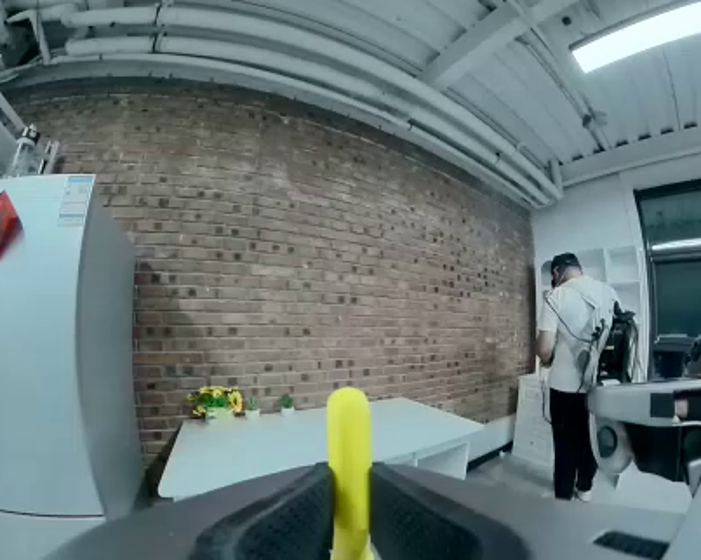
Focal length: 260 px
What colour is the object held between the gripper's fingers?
The object held in the gripper is yellow.
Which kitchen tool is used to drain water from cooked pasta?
A colander
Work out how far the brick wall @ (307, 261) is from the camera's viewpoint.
Roughly 4.4 ft
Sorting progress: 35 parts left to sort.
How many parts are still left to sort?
There are 35 parts left to sort.
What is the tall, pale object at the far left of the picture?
It looks like a refrigerator.
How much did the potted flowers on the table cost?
I can't tell from the photo how much the flowers cost.
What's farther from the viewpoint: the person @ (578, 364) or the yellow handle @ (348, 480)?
The person
